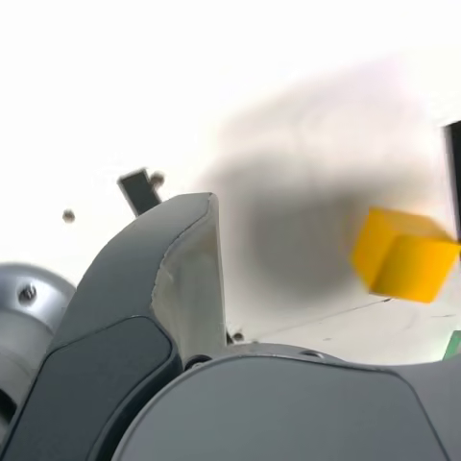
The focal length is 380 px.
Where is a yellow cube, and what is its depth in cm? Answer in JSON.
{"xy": [402, 255], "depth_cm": 20.6}
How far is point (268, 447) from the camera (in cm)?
4.9
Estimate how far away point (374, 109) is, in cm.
21.0
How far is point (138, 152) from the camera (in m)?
0.223
